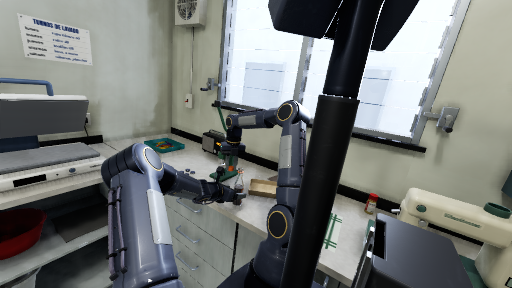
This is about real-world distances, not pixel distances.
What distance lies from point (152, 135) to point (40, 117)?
2.763 feet

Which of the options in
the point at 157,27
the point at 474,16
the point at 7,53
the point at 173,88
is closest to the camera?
the point at 474,16

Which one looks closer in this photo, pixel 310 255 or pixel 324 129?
pixel 324 129

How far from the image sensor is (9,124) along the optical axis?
0.914 meters

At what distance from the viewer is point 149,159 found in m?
0.409

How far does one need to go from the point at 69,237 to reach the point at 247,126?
1.208m

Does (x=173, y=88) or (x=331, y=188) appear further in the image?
(x=173, y=88)

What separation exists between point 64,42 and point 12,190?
0.890m

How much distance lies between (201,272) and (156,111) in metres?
1.346

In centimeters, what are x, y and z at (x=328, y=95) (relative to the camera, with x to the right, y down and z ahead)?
(9.0, -6.0, 24.6)

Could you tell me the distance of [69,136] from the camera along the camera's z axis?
132.4cm

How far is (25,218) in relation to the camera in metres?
1.120

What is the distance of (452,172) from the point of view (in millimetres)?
886

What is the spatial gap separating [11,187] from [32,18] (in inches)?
35.85

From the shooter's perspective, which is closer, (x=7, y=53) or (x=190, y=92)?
(x=7, y=53)

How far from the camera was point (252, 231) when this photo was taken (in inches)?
33.80

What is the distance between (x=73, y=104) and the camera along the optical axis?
1029mm

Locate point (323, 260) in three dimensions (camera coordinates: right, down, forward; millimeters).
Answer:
(232, 400, 683)

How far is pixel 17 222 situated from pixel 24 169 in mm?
504

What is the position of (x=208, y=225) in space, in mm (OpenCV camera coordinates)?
(-243, 418, 1018)

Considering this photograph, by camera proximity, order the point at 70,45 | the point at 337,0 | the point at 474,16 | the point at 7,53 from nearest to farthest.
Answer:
1. the point at 337,0
2. the point at 474,16
3. the point at 7,53
4. the point at 70,45

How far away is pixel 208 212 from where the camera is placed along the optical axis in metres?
1.001

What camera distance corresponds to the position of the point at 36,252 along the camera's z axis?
3.299ft
